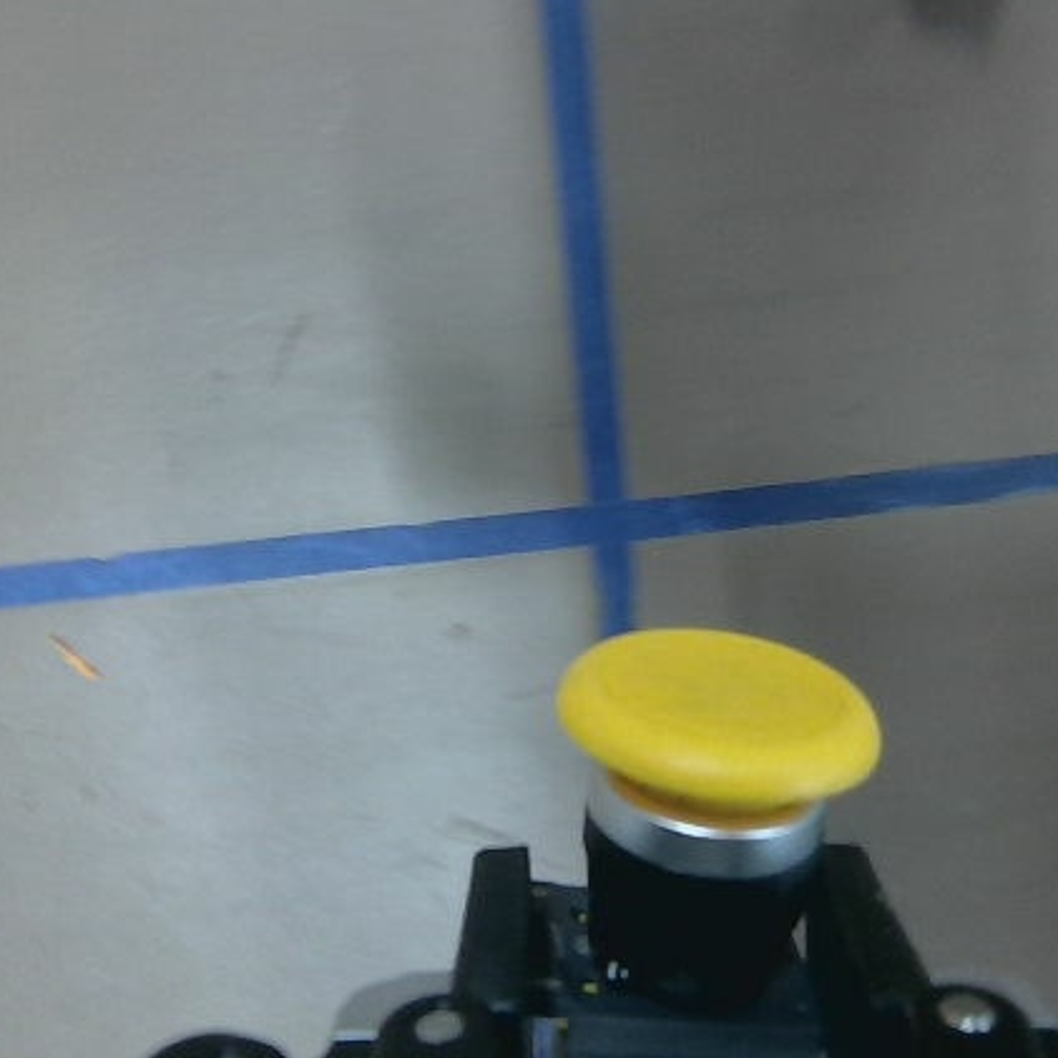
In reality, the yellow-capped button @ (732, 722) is 0.040 m wide.
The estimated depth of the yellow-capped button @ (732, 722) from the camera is 0.141 m.
